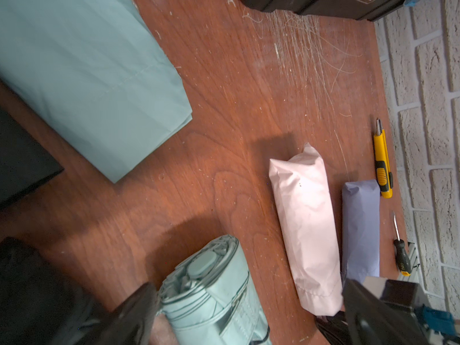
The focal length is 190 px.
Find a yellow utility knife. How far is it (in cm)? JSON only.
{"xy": [381, 151], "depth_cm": 38.8}
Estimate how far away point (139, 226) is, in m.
0.140
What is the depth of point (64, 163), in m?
0.117
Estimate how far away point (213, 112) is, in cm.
17.8
